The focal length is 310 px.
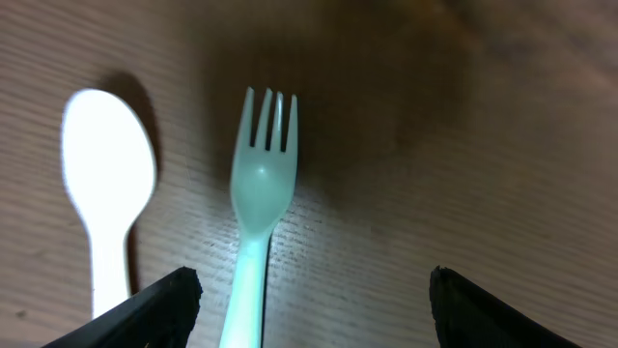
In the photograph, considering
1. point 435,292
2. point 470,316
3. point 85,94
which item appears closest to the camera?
point 470,316

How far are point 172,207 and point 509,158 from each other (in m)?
0.14

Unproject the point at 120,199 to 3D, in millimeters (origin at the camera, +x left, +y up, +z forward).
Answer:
(78, -10, 126)

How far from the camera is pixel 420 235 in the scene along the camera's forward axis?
14.0cm

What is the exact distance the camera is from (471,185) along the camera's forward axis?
0.441 feet

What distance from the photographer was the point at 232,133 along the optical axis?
0.13 metres

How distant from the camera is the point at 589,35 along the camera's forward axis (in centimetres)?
12.1

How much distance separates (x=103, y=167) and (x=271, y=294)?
0.09 meters

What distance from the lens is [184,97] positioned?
0.399ft

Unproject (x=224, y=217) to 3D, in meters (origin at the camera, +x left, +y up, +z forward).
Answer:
(0.037, -0.018, 0.134)

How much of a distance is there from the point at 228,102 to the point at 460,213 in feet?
0.36

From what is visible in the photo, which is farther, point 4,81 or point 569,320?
point 569,320

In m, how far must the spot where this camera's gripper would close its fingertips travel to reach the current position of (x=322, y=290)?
0.05

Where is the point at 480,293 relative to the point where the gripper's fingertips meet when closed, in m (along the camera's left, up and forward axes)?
(-0.040, 0.006, -0.023)

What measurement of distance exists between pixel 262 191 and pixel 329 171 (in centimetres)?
2.9

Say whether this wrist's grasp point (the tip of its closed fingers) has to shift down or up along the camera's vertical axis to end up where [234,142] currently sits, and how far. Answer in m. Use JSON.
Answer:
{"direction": "up", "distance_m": 0.047}

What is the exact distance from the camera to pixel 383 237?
139mm

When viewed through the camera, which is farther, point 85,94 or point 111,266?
point 111,266

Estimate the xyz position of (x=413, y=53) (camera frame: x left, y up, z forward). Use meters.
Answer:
(-0.039, 0.047, 0.120)

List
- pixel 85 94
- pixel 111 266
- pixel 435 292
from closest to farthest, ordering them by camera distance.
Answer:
pixel 435 292 → pixel 85 94 → pixel 111 266

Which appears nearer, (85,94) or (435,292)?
(435,292)

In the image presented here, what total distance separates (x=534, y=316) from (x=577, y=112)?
0.324 feet

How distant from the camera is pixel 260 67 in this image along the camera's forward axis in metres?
0.12

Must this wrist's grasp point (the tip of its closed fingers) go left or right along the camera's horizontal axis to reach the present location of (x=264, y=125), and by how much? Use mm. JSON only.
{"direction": "left", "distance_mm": 18}

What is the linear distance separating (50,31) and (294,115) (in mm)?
94

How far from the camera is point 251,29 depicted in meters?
0.12

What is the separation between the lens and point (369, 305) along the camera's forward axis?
148 mm
